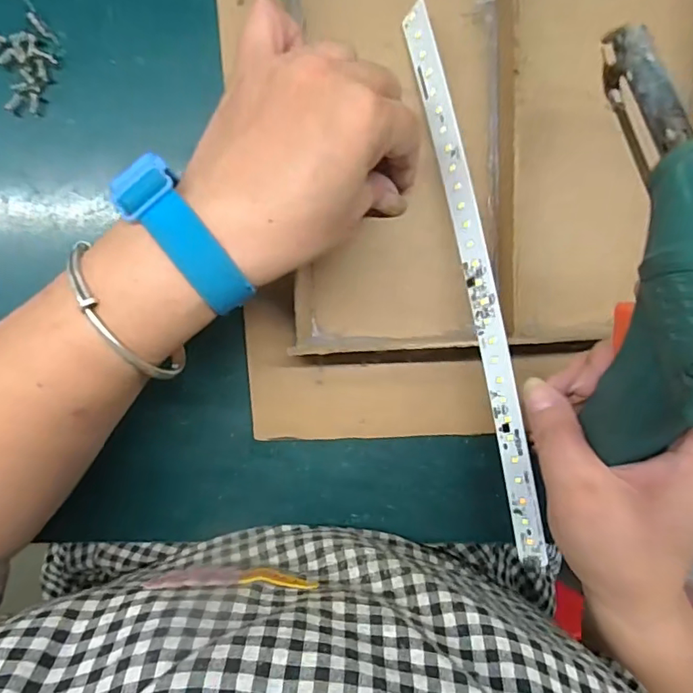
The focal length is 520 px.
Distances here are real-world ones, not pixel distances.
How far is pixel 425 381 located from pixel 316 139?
0.479ft

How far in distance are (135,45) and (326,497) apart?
274mm

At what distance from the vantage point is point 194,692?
0.485 ft

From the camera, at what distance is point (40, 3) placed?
310 mm

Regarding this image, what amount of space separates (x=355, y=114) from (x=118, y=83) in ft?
0.553

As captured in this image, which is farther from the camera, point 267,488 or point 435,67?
point 267,488

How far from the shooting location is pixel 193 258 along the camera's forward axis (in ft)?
0.694

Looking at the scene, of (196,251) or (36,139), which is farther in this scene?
(36,139)

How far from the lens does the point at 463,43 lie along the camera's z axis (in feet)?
0.988

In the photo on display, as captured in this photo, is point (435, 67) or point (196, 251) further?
point (435, 67)

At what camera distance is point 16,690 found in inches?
6.13

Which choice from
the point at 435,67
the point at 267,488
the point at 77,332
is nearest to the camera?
the point at 77,332

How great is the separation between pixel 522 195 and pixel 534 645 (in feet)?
0.763

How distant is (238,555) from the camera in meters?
0.261

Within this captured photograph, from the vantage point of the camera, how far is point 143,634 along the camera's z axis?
17.3 centimetres

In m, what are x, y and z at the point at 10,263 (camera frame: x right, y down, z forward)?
(-0.195, -0.044, 0.317)

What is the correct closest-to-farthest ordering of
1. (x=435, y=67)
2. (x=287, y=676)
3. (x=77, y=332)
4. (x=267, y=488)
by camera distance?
(x=287, y=676)
(x=77, y=332)
(x=435, y=67)
(x=267, y=488)

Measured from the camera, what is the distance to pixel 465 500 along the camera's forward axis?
0.305m

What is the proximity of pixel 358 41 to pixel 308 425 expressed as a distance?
0.694 feet

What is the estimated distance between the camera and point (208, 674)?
0.502 ft

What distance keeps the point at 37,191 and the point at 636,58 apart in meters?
0.304

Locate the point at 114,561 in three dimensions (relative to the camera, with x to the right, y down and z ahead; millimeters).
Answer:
(-151, 142, 328)

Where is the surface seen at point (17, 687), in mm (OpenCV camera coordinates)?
(-106, 111, 157)
